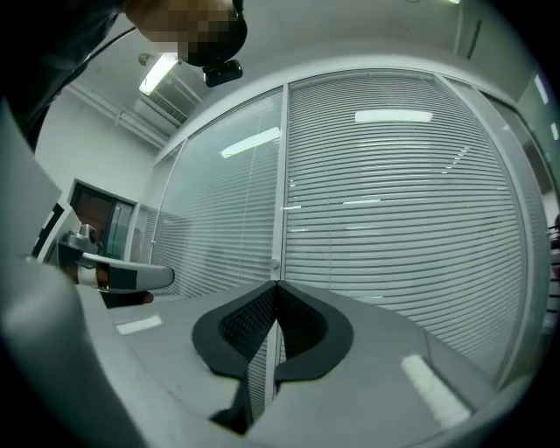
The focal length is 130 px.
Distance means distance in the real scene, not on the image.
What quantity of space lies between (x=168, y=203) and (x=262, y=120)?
0.990 metres

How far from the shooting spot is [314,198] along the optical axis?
445 mm

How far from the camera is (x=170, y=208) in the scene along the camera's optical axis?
881 mm

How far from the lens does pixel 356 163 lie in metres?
0.412

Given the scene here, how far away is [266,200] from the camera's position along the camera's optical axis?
0.522m

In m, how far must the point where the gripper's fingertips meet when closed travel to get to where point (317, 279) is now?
0.324

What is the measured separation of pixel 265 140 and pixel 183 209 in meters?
0.693

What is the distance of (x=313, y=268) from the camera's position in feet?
1.285

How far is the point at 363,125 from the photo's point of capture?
0.429m

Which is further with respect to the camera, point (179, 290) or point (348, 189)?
point (179, 290)

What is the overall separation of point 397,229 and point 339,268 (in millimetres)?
212

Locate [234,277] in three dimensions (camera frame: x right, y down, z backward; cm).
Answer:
(-18.8, 23.0, -49.5)

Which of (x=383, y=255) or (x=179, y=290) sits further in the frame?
(x=179, y=290)

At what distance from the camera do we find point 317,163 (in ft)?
1.564

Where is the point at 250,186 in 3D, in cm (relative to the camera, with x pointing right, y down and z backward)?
(-13.4, -15.4, -57.6)

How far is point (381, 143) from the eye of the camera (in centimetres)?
38.4

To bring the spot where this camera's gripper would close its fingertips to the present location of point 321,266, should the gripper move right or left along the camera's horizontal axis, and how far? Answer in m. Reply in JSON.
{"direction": "right", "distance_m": 0.133}

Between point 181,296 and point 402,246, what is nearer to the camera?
point 402,246

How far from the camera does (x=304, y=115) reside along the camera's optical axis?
22.43 inches

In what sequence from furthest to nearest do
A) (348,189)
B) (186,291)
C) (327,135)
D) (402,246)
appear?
(186,291) → (327,135) → (348,189) → (402,246)

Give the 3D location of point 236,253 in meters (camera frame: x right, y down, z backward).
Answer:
(-0.179, 0.132, -0.519)

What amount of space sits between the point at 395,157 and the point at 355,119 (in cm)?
25.4

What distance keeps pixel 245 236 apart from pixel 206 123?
1299mm

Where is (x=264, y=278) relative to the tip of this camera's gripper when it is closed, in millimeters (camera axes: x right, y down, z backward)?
(-49, 151, -336)

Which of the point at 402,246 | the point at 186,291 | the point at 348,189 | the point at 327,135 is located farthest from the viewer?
the point at 186,291

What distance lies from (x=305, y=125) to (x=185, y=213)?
87.7 cm

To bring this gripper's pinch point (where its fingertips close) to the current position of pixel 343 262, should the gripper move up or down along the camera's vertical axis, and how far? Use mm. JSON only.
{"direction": "down", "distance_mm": 69}
